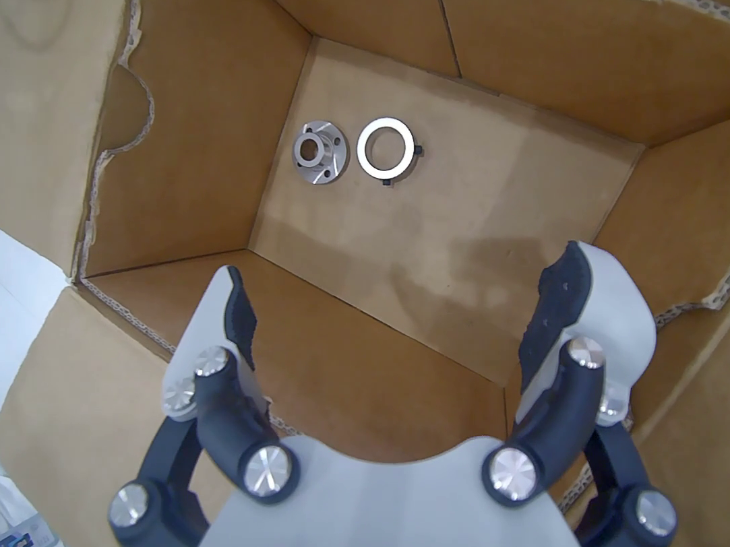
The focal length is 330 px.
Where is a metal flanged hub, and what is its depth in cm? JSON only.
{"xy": [320, 151], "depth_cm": 27.5}
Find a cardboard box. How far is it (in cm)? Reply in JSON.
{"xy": [571, 96], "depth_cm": 19.8}
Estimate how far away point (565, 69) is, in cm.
16.9
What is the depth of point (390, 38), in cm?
22.6
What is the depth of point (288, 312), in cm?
25.9
